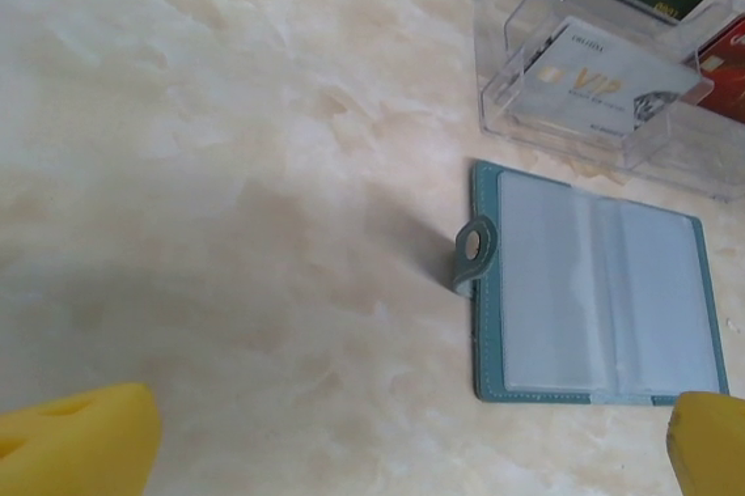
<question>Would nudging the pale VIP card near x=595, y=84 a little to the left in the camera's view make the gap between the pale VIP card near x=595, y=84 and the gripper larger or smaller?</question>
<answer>smaller</answer>
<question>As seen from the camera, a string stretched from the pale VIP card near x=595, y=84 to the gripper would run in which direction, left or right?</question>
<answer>left</answer>
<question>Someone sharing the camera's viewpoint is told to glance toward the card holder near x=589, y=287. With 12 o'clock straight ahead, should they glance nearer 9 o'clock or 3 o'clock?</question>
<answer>3 o'clock</answer>
